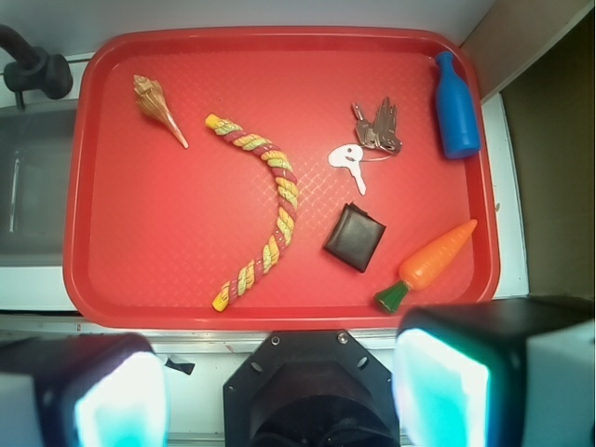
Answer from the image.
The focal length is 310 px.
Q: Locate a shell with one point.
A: x=158, y=110
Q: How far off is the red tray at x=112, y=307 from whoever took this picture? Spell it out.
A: twenty-nine centimetres
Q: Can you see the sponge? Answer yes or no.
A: no
